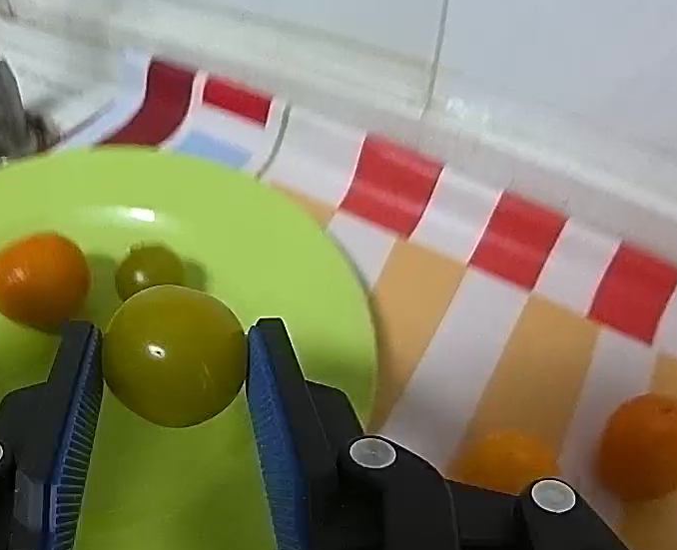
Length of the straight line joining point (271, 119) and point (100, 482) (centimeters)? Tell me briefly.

Somewhere around 20.4 cm.

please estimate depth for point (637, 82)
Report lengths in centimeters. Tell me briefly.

Close to 24.4 cm.

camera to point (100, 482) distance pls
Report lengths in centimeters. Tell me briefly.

Close to 18.9 cm.

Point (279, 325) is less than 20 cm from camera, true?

Yep.

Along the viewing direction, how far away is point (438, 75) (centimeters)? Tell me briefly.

Maybe 28.7 cm.

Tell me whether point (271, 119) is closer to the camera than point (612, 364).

Nope.

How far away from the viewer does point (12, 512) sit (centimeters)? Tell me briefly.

Somewhere near 6.8 cm.

